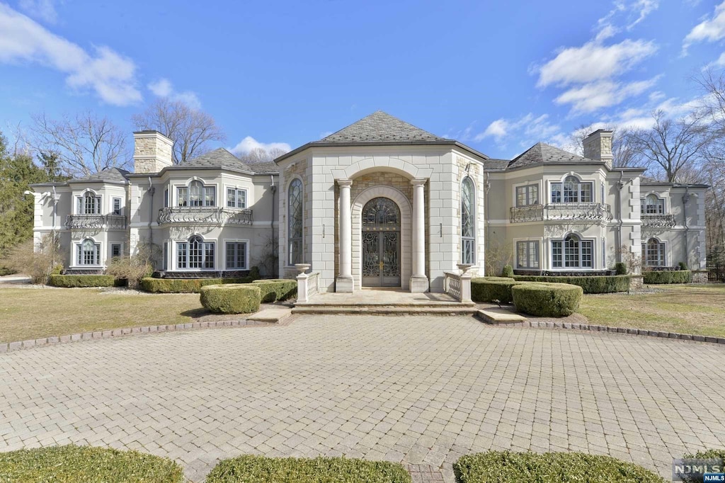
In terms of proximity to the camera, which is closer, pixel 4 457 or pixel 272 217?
pixel 4 457

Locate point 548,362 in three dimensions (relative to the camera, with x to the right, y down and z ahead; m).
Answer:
(3.41, 2.23, 5.67)

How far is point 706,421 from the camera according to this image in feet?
11.9

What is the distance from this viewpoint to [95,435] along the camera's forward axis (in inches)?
132

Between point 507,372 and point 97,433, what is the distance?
5.66m

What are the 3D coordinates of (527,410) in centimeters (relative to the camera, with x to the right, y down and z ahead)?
(207, 212, 388)

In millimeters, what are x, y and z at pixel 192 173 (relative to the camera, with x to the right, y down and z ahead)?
(-10404, -4131, 18906)

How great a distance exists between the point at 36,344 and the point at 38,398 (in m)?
3.72

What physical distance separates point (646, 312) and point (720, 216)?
2669 cm

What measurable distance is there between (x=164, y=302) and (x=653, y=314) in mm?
18049

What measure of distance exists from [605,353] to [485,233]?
13.8 metres

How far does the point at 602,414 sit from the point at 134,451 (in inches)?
201

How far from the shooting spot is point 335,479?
96.8 inches

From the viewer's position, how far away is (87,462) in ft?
8.61

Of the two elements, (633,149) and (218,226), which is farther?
(633,149)

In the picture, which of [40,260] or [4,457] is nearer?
[4,457]

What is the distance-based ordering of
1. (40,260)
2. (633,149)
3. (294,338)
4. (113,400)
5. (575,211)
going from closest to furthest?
1. (113,400)
2. (294,338)
3. (575,211)
4. (40,260)
5. (633,149)

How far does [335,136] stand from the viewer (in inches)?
564

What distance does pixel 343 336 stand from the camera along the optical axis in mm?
7508

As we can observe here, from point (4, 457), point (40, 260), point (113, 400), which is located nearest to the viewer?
point (4, 457)

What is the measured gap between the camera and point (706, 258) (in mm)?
24406

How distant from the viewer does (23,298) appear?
14.0 metres

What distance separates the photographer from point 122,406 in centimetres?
403
